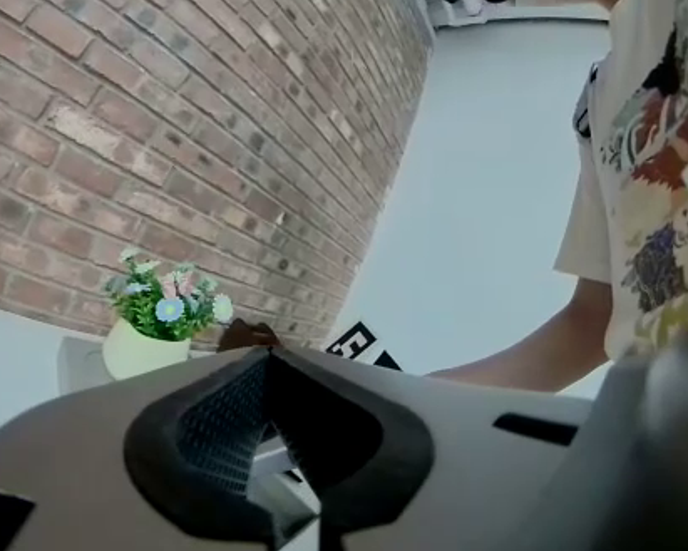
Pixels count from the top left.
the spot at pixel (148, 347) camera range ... 269 mm
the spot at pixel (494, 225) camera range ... 942 mm
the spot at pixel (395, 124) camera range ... 995 mm
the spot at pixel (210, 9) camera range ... 275 mm
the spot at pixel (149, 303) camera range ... 267 mm
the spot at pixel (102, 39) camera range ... 164 mm
